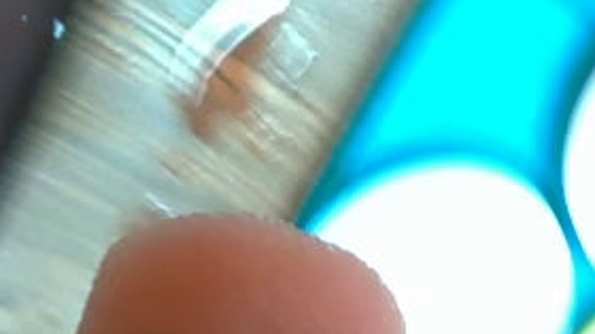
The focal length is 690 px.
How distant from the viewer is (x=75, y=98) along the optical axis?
326 millimetres

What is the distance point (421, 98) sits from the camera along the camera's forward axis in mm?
378

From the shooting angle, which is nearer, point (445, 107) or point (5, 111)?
point (5, 111)

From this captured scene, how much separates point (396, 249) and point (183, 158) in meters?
0.135

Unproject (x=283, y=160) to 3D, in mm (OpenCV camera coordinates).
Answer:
(-8, -3, 368)

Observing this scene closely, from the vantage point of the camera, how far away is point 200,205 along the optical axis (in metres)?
0.362

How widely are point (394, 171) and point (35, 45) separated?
0.198 meters

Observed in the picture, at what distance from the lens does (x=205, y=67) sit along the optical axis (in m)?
0.340

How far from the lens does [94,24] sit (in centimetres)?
31.8

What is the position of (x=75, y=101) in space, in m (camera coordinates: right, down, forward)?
(-0.107, -0.032, 0.326)

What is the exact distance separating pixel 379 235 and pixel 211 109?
0.121m

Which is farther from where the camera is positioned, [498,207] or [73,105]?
[498,207]

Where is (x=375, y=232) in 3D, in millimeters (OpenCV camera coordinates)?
(43, 37, 392)

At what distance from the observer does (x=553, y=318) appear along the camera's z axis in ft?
1.456

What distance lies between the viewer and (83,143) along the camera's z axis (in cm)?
33.3

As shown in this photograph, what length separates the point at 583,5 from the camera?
0.383 m

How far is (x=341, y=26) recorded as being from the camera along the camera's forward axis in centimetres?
35.5

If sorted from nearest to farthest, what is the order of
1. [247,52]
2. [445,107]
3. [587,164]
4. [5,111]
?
[5,111] < [247,52] < [445,107] < [587,164]

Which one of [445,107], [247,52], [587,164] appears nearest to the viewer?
[247,52]

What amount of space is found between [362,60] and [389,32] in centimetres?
2.0

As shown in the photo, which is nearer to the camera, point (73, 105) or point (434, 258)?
point (73, 105)

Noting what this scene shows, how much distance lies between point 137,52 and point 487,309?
10.36 inches

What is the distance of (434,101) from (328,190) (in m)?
0.076
